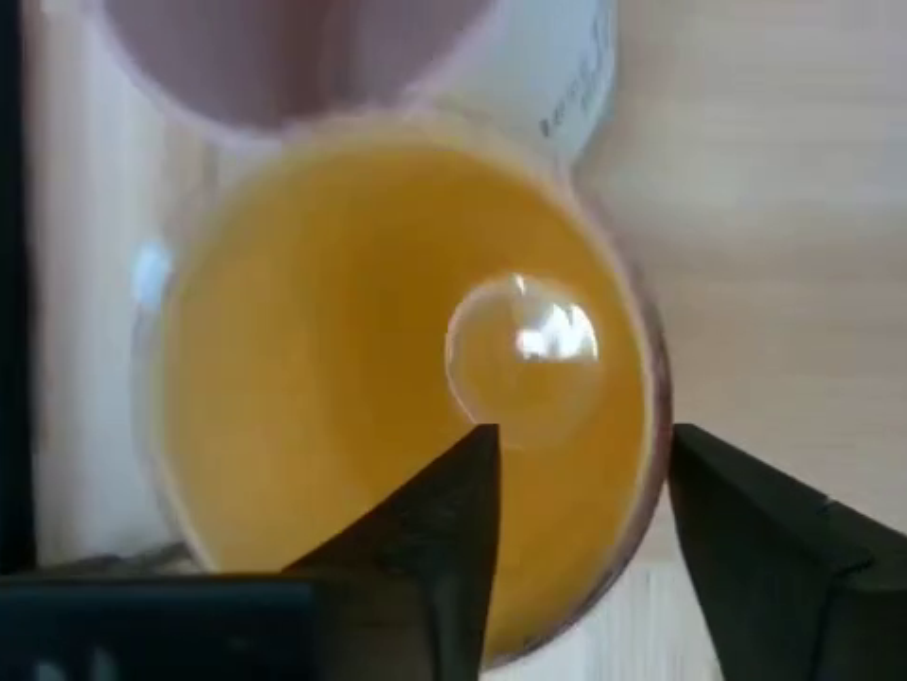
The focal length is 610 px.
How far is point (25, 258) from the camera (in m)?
0.27
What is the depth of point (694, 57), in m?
0.17
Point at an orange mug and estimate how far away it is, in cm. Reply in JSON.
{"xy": [354, 360], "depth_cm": 12.3}
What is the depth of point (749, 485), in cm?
8.0
